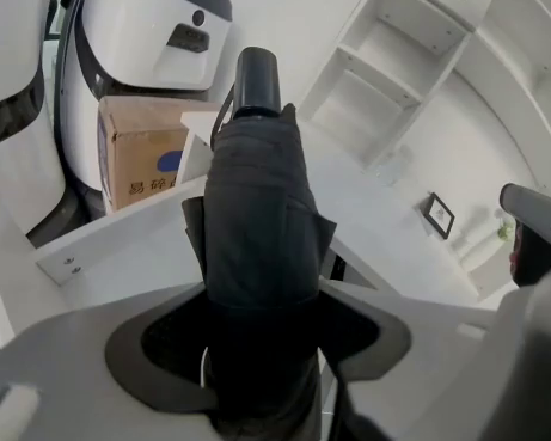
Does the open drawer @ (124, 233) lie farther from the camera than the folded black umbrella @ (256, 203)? Yes
